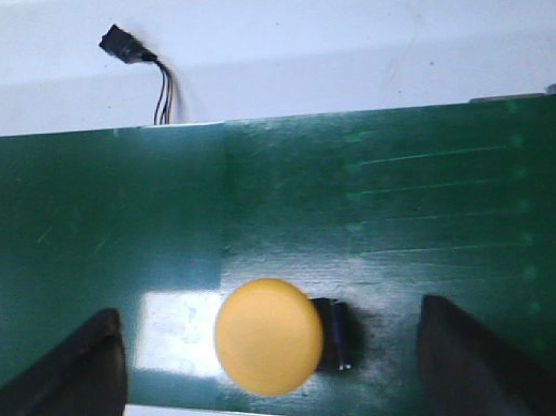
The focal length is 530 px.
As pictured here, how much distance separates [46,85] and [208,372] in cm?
27.4

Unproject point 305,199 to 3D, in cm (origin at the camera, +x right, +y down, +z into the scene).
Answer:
(1.4, -0.4, 25.9)

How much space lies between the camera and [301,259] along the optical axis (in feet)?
0.83

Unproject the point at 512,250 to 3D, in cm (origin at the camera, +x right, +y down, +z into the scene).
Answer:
(10.0, 1.8, 23.1)

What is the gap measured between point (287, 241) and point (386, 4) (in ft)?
0.62

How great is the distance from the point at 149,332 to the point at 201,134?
106 millimetres

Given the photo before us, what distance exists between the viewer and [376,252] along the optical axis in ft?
0.80

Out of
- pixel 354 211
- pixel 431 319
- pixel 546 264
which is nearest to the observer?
pixel 431 319

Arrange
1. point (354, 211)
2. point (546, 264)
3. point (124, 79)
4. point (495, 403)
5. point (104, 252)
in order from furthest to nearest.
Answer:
point (124, 79) → point (104, 252) → point (354, 211) → point (546, 264) → point (495, 403)

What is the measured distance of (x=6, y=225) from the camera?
30.0 cm

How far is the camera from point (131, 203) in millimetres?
282

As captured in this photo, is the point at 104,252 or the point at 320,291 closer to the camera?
the point at 320,291

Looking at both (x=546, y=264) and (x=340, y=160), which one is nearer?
(x=546, y=264)

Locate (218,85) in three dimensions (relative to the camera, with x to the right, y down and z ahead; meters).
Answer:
(-0.042, -0.086, 0.365)

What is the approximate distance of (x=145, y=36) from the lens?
392mm

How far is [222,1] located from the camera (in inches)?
15.06

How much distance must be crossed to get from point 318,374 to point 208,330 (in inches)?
2.23

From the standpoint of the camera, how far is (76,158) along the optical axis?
0.30 meters

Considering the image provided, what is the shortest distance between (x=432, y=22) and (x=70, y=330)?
281 millimetres

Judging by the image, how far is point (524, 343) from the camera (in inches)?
8.72

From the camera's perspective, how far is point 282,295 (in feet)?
0.61

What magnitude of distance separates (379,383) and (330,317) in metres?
0.03

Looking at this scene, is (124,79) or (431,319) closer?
(431,319)
